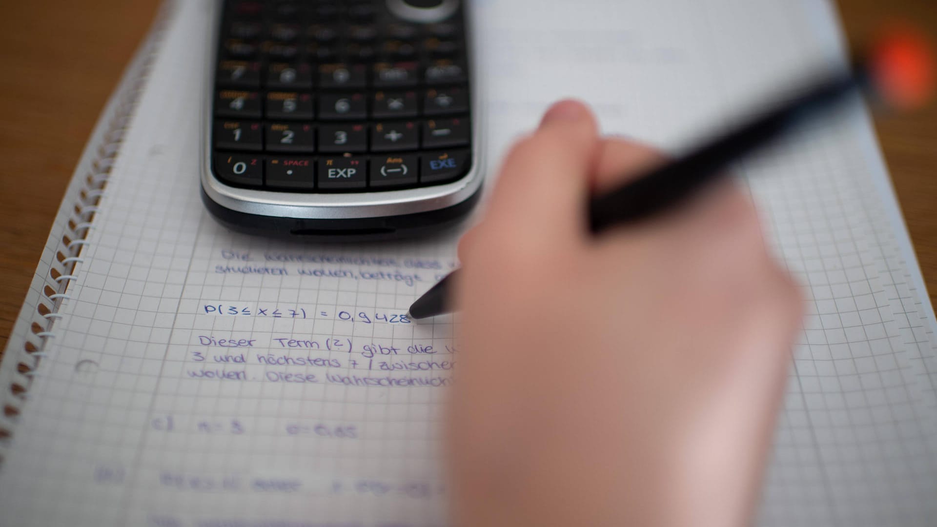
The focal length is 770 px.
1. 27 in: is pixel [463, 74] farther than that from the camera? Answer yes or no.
No.
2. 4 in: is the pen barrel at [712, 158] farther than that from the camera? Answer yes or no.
Yes.
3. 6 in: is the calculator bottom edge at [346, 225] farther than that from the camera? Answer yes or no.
Yes.
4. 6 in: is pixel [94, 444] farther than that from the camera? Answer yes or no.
Yes.
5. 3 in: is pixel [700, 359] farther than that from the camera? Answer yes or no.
Yes.
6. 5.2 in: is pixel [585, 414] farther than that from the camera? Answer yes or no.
Yes.
